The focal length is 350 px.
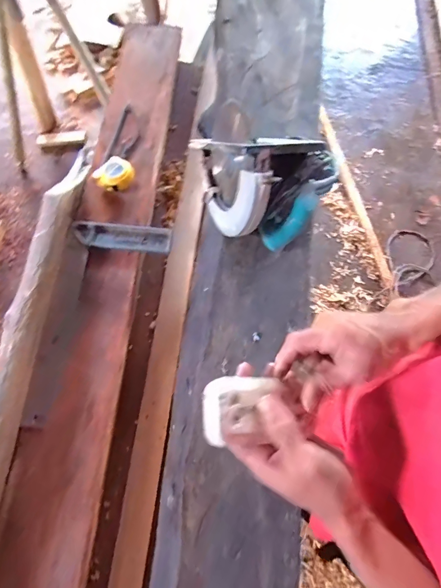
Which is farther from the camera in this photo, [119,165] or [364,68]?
[364,68]

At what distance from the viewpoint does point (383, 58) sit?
1862 mm

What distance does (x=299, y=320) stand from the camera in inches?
23.58

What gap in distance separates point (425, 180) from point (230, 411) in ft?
5.59

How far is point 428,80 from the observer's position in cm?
177.2

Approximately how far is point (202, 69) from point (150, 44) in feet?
0.44

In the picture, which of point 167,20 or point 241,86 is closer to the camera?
point 241,86

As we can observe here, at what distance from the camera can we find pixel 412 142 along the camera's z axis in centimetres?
168.0

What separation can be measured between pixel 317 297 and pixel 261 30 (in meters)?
0.93

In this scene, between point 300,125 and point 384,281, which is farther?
point 384,281

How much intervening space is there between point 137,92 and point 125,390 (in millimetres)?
622

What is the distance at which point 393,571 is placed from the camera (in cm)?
30.4

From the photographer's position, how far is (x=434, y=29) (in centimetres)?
192.3

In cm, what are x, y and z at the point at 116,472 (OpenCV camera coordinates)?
(-16.9, 29.0, 57.1)

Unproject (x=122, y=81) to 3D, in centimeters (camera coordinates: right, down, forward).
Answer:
(-20.9, -45.5, 75.1)

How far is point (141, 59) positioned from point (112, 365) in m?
0.67

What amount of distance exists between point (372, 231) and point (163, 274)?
1.18 m

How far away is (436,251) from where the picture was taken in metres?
1.50

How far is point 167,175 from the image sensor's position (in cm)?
76.1

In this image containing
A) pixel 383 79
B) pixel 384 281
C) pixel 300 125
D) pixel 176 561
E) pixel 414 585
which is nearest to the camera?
pixel 414 585

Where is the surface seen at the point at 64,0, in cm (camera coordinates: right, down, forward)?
(-91.4, -172.2, 205.7)

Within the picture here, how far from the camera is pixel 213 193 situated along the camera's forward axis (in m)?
0.61

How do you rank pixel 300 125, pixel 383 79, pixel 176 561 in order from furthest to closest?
pixel 383 79 → pixel 300 125 → pixel 176 561
